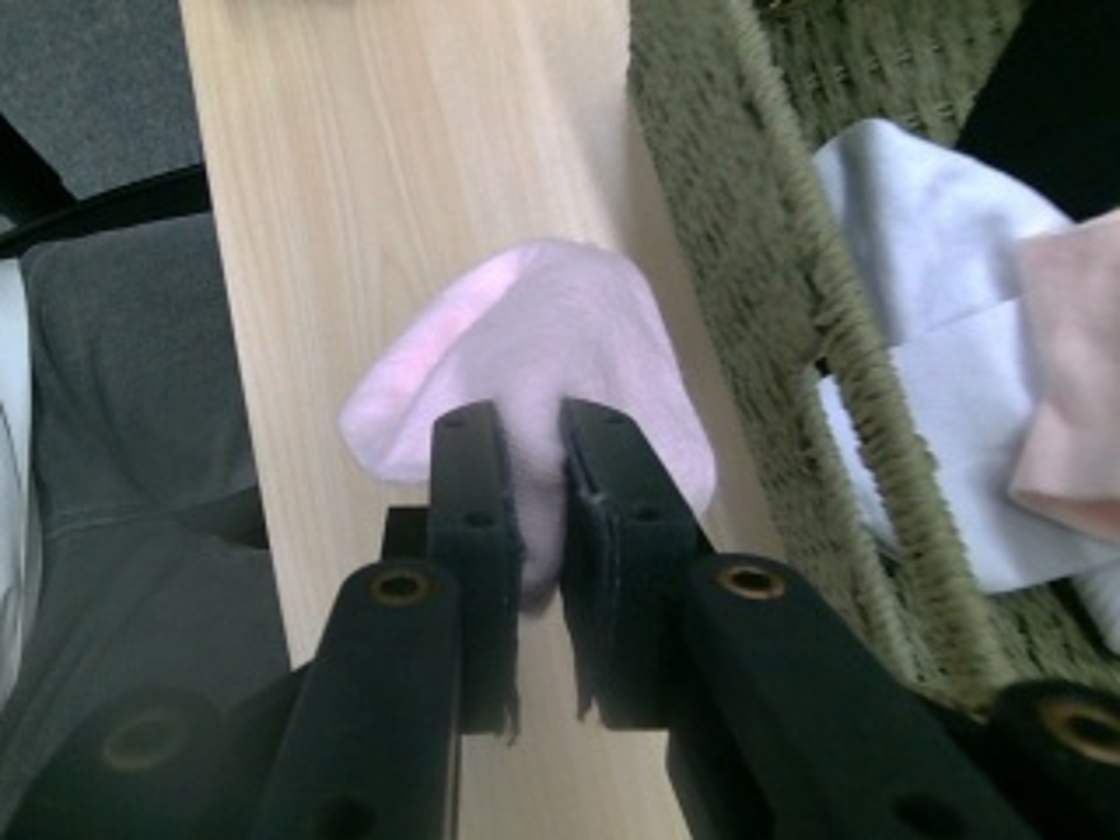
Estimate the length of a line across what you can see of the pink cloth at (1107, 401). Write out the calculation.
Real span ≈ 8.9 cm
Edge pixels: (1107, 218), (1107, 537)
Span in the image = 537 − 218 = 319 px
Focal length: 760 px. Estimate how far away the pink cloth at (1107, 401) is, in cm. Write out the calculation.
Depth = focal length × real span ÷ span in the image = 760 × 8.9 ÷ 319 = 21.2 cm
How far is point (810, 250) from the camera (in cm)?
16.5
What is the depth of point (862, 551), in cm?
19.0
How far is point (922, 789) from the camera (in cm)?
4.8
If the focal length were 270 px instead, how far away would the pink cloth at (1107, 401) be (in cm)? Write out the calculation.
Depth = focal length × real span ÷ span in the image = 270 × 8.9 ÷ 319 = 7.5 cm
